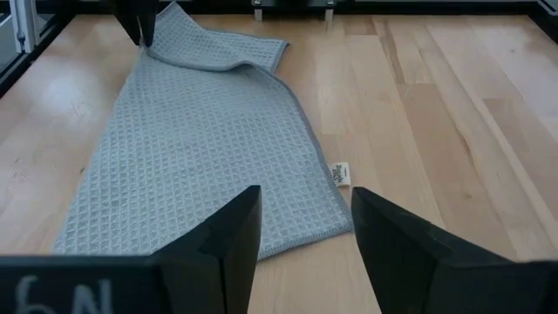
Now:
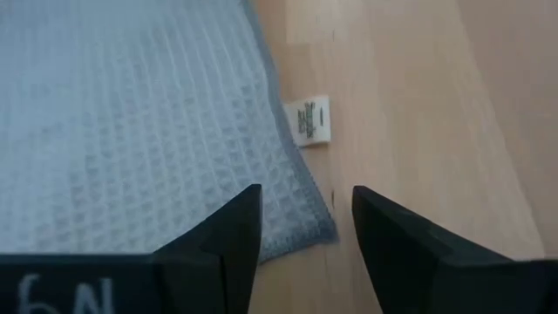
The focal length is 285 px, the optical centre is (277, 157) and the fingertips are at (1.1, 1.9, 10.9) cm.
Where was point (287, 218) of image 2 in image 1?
[332, 219]
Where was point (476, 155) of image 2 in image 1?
[420, 197]
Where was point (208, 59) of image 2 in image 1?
[283, 138]
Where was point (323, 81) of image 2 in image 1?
[344, 154]
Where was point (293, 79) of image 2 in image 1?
[329, 152]
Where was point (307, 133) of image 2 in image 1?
[338, 180]
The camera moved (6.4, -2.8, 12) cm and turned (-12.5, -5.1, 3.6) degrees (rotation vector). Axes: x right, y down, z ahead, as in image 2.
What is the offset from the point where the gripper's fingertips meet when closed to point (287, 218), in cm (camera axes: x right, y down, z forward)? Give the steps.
In image 1: (332, 219)
Lens distortion: small
Without the rotation = (332, 219) rotated by (12.5, 5.1, -3.6) degrees = (359, 152)
Shift in x = 359 - 287 = 72 px
Pixels from centre = 359 - 277 = 82 px
Depth = (focal length * move right - pixels from centre * move ahead) / shift = (285 * 6.4 - 82 * 12) / 72 = (1824 - 984) / 72 = 840 / 72 = 11.7 cm
Right of the camera = (x - centre x) * depth / focal length = (287 - 277) * 11.7 / 285 = 0.4 cm
Down from the camera = (y - centre y) * depth / focal length = (218 - 157) * 11.7 / 285 = 2.5 cm
Offset = (right, down, depth) - fingertips = (0.4, 2.5, 11.7) - (1.1, 1.9, 10.9) = (-0.7, 0.6, 0.8) cm
Between the fingers? yes
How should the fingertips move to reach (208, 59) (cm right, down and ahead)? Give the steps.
In image 1: (283, 138)
Lens distortion: small
Without the rotation = (283, 138) rotated by (12.5, 5.1, -3.6) degrees = (306, 72)
Shift in x = 306 - 208 = 98 px
Pixels from centre = 306 - 277 = 29 px
Depth = (focal length * move right - pixels from centre * move ahead) / shift = (285 * 6.4 - 29 * 12) / 98 = (1824 - 348) / 98 = 1476 / 98 = 15.1 cm
Right of the camera = (x - centre x) * depth / focal length = (208 - 277) * 15.1 / 285 = -3.7 cm
Down from the camera = (y - centre y) * depth / focal length = (59 - 157) * 15.1 / 285 = -5.2 cm
Offset = (right, down, depth) - fingertips = (-3.7, -5.2, 15.1) - (1.1, 1.9, 10.9) = (-4.8, -7.1, 4.2) cm
Between the fingers? no
